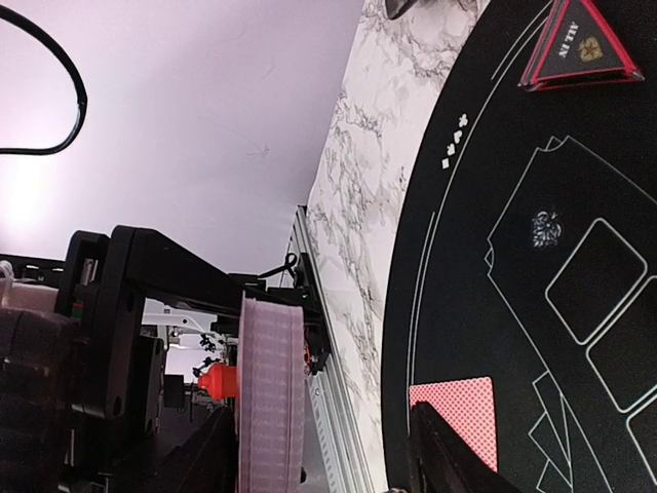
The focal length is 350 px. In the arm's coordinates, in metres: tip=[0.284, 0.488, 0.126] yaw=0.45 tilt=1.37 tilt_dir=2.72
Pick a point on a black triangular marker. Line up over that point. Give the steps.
Black triangular marker: pixel (578, 50)
Spot straight below the gripper: (557, 386)
Error right in the picture ≈ 0.070 m
Error up in the picture ≈ 0.135 m
Picture right, in the arm's axes = (cos(yaw), sin(yaw)) = (cos(0.45), sin(0.45)) = (0.900, 0.435)
Picture up, in the arm's axes = (-sin(yaw), cos(yaw)) = (-0.435, 0.900)
Move = error right * picture right + error up * picture up = 0.070 * (0.900, 0.435) + 0.135 * (-0.435, 0.900) = (0.004, 0.152) m
New position = tip + move = (0.284, 0.488) + (0.004, 0.152) = (0.288, 0.640) m
Distance to move = sqrt(0.004^2 + 0.152^2) = 0.152 m
Lined up before moving (within 0.02 m)? 0.152 >= 0.02, so no
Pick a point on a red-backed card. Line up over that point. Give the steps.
Red-backed card: pixel (464, 403)
Spot straight below the gripper: (557, 386)
Error right in the picture ≈ -0.070 m
Error up in the picture ≈ -0.005 m
Picture right, in the arm's axes = (cos(yaw), sin(yaw)) = (cos(0.45), sin(0.45)) = (0.900, 0.435)
Picture up, in the arm's axes = (-sin(yaw), cos(yaw)) = (-0.435, 0.900)
Move = error right * picture right + error up * picture up = -0.070 * (0.900, 0.435) + (-0.005) * (-0.435, 0.900) = (-0.061, -0.035) m
New position = tip + move = (0.284, 0.488) + (-0.061, -0.035) = (0.223, 0.453) m
Distance to move = sqrt((-0.061)^2 + (-0.035)^2) = 0.070 m
Lined up before moving (within 0.02 m)? 0.070 >= 0.02, so no
